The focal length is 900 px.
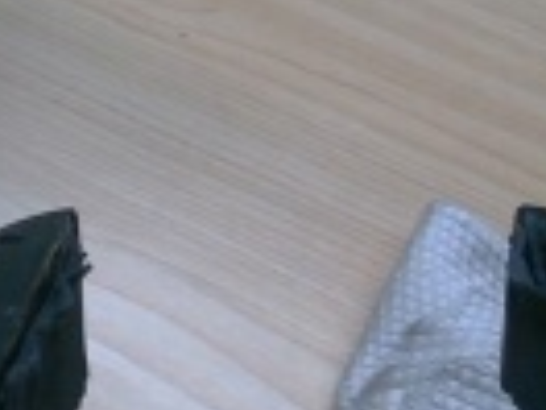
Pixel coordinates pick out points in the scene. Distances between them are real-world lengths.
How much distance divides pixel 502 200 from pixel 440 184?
1.7cm

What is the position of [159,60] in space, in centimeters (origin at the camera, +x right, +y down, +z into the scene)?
(-3.4, -4.3, 26.9)

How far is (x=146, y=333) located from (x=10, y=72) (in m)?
0.100

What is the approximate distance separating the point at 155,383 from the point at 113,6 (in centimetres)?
13.8

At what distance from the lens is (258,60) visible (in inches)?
10.74

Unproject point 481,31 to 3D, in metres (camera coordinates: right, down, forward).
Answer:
(0.066, -0.056, 0.292)

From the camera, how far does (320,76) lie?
27.0 cm

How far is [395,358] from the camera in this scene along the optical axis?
18.5 centimetres

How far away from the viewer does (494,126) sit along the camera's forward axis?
0.857ft

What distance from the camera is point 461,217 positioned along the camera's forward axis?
0.203 metres

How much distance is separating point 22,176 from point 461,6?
0.155m

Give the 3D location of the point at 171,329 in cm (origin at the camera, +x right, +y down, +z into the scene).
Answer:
(-2.4, 2.9, 20.6)

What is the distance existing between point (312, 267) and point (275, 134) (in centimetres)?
4.7

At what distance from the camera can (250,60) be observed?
0.894 ft

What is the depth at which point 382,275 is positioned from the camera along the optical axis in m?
0.222

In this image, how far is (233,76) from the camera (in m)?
0.267

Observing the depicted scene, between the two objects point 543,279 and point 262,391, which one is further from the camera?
point 262,391

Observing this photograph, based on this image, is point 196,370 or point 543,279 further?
point 196,370

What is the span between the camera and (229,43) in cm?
27.8

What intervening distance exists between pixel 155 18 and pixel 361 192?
0.093 meters
